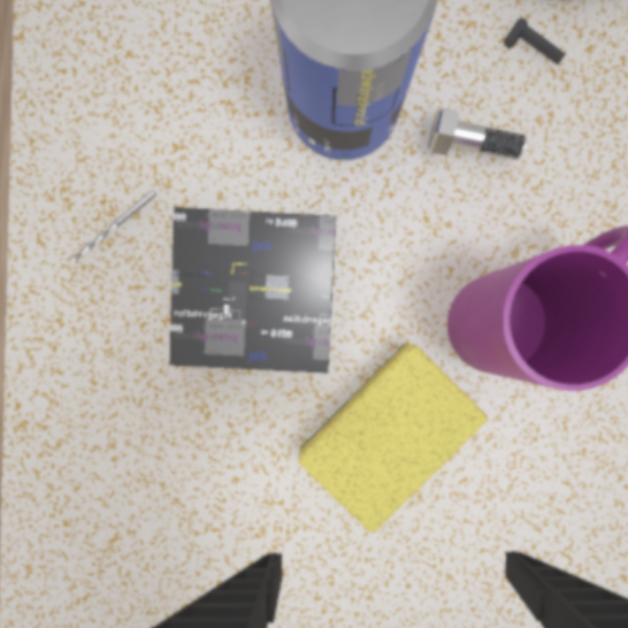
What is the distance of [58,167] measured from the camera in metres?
0.318

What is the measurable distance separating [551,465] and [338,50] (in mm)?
284

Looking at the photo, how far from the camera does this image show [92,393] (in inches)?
12.21

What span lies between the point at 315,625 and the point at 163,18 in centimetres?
42.4

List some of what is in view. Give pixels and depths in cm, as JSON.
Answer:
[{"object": "bolt", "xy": [472, 138], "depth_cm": 29.3}, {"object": "hex key", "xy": [533, 41], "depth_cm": 31.0}, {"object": "sponge", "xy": [391, 436], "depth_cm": 27.3}, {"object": "can", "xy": [351, 23], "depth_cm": 20.5}, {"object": "mug", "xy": [556, 315], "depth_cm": 28.6}, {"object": "box", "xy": [251, 289], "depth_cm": 29.1}]

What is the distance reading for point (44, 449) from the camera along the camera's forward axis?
0.309 meters

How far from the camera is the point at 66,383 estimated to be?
311 millimetres

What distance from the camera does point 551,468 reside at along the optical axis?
300 mm

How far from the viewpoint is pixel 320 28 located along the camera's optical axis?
20.5 centimetres

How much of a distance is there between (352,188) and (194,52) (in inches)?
5.32

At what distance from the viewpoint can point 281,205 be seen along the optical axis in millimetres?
314

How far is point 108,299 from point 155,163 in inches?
3.76

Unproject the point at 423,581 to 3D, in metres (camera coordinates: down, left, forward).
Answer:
(0.191, -0.078, 0.297)

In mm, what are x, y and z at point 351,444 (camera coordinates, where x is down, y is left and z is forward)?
(83, -23, 274)

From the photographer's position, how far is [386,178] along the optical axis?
313 mm
